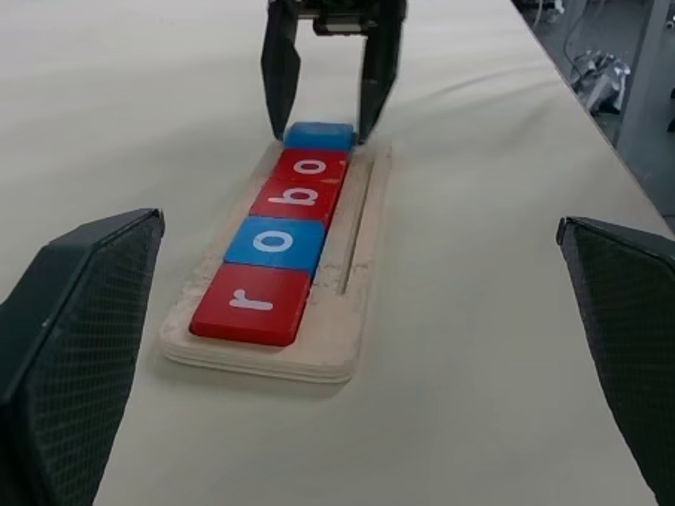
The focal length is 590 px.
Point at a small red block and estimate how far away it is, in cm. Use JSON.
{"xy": [252, 304], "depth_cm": 17.3}
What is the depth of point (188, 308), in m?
0.180
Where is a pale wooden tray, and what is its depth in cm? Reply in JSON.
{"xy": [325, 350], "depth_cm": 16.3}
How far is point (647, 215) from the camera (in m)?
0.240
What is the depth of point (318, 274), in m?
0.189
